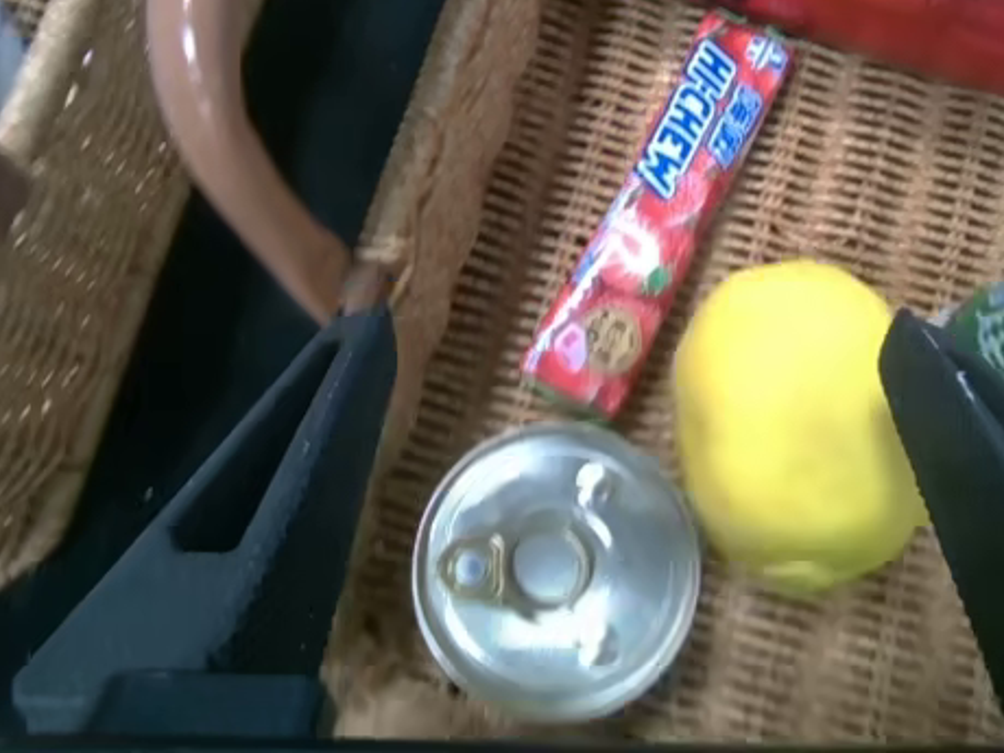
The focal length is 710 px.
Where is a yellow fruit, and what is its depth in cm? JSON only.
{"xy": [799, 479], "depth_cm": 14.5}
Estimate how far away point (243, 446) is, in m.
0.093
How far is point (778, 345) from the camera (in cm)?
14.9
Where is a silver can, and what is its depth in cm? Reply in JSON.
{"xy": [557, 546], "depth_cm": 16.7}
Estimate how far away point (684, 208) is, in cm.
20.6
